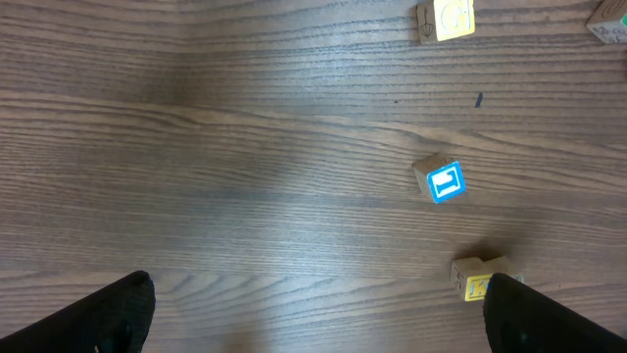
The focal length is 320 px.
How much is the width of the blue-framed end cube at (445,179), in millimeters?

30 mm

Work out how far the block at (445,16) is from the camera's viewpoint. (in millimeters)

232 mm

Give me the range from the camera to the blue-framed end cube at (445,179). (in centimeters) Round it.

27 cm

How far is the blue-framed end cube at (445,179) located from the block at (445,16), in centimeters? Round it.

13 cm

